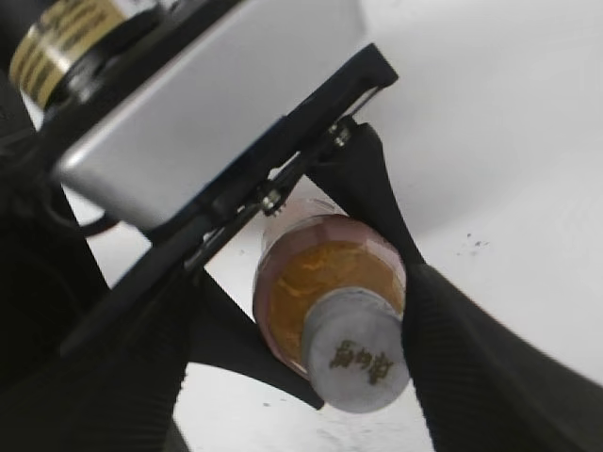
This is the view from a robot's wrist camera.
Find: distance between gripper tips and the cap near (358, 360).
0.021 m
